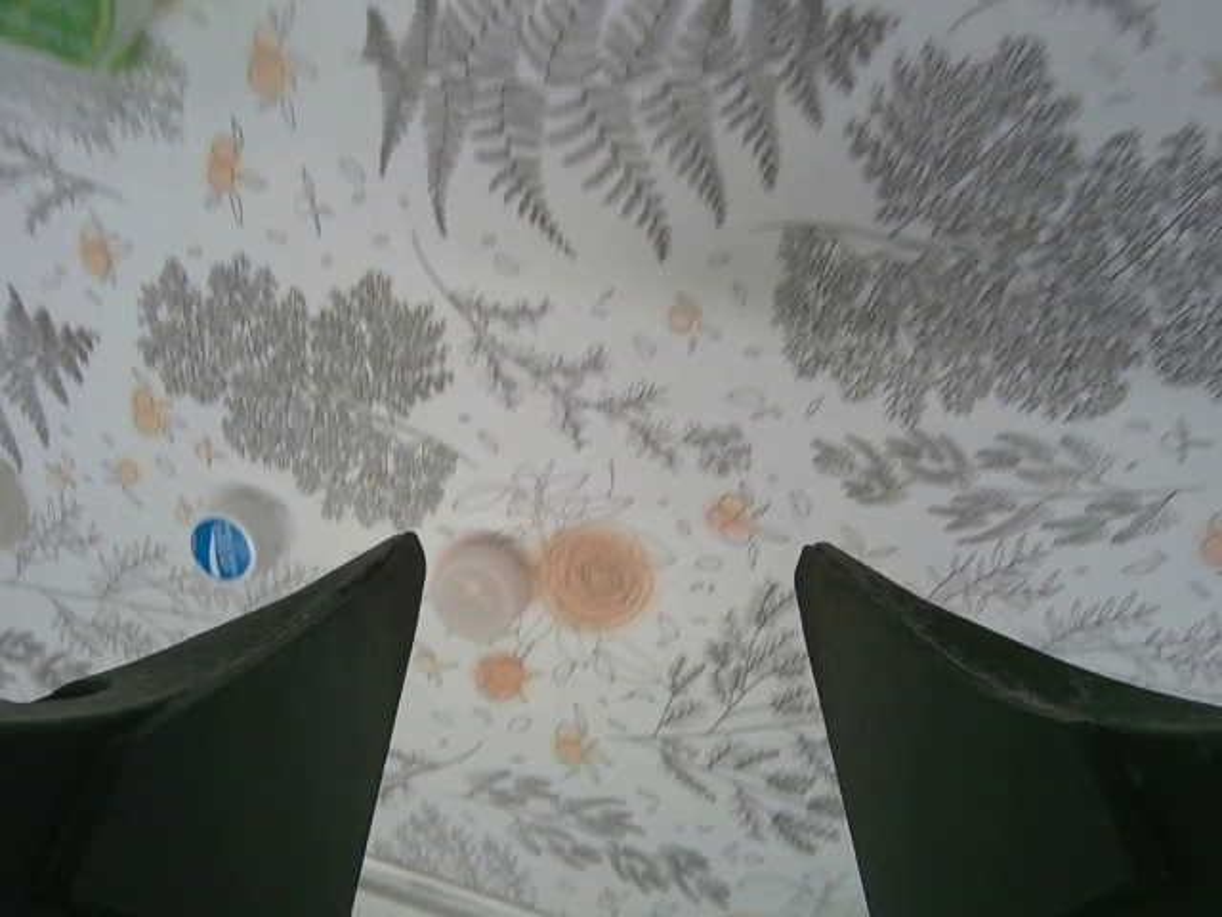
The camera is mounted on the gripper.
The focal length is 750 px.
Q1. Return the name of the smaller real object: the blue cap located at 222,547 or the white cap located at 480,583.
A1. blue cap

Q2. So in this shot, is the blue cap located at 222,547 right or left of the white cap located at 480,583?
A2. left

